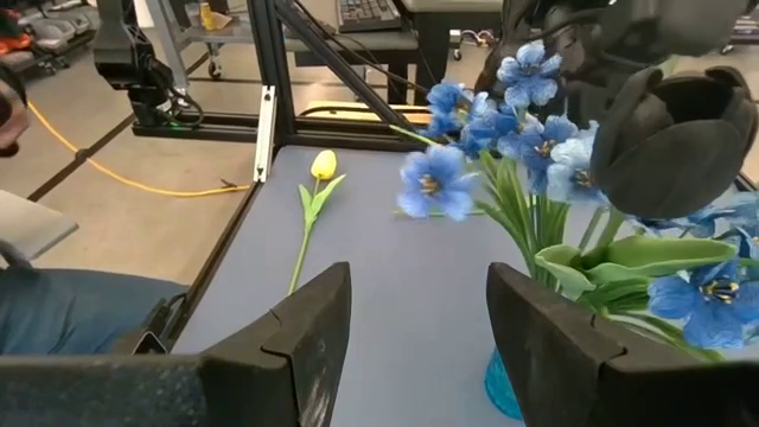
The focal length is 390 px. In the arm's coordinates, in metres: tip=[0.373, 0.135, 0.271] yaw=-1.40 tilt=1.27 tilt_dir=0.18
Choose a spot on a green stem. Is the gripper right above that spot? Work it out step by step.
Green stem: pixel (306, 230)
Where the gripper would land: below the image
Error right in the image: about -0.119 m
Error up in the image: about 0.315 m
Image right, in the arm's axes = (cos(yaw), sin(yaw)) = (cos(-1.40), sin(-1.40)) = (0.170, -0.985)
Image up, in the arm's axes = (-sin(yaw), cos(yaw)) = (0.985, 0.170)
Move = error right * image right + error up * image up = -0.119 * (0.170, -0.985) + 0.315 * (0.985, 0.170) = (0.290, 0.171) m
Target = tip + move = (0.373, 0.135) + (0.290, 0.171) = (0.663, 0.306) m
Length of the move = sqrt(0.290^2 + 0.171^2) = 0.337 m
Lined up (within 0.02 m)? 0.337 >= 0.02, so no
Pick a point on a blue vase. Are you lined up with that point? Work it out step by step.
Blue vase: pixel (499, 390)
Where the gripper would land: below the image
Error right in the image: about 0.086 m
Error up in the image: about 0.098 m
Image right, in the arm's axes = (cos(yaw), sin(yaw)) = (cos(-1.40), sin(-1.40)) = (0.170, -0.985)
Image up, in the arm's axes = (-sin(yaw), cos(yaw)) = (0.985, 0.170)
Move = error right * image right + error up * image up = 0.086 * (0.170, -0.985) + 0.098 * (0.985, 0.170) = (0.111, -0.068) m
Target = tip + move = (0.373, 0.135) + (0.111, -0.068) = (0.484, 0.067) m
Length of the move = sqrt(0.111^2 + (-0.068)^2) = 0.130 m
Lined up (within 0.02 m)? 0.130 >= 0.02, so no
